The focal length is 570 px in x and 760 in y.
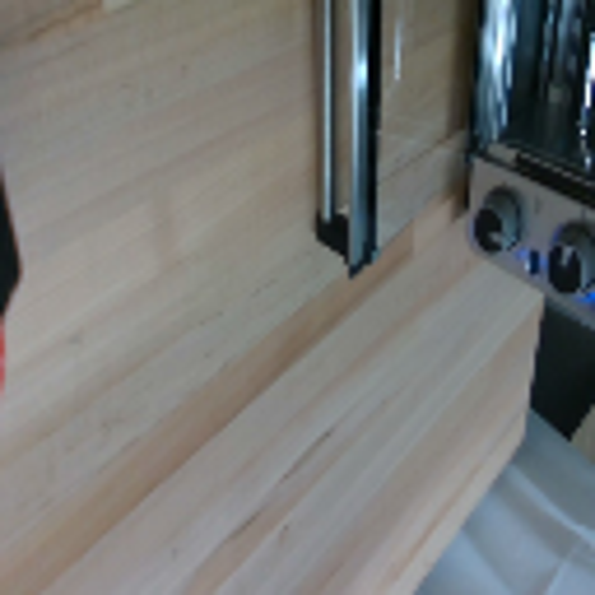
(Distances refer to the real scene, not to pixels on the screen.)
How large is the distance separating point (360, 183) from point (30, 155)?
0.678 feet

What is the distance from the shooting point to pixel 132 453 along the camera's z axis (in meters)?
0.366

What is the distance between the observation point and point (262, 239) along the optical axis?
0.398 metres

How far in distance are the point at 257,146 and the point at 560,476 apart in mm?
718

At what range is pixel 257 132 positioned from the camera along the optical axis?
373 millimetres

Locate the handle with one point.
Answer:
(350,127)

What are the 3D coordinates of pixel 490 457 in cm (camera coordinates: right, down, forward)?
(26.4, 16.7, 79.4)

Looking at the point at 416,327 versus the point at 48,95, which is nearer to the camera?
the point at 48,95

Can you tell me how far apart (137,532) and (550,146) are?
397 millimetres

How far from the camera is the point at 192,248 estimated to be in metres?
0.360

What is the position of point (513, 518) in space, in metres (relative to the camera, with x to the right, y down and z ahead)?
(0.313, 0.242, 0.843)

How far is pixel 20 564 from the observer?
329 mm

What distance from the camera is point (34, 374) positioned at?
12.12 inches

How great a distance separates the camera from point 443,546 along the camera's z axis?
30.01 inches

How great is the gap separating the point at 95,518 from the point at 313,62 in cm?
26.1

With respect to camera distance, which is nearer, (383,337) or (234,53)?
(234,53)

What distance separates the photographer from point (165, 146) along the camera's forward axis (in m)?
0.330

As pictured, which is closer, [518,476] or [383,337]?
[383,337]
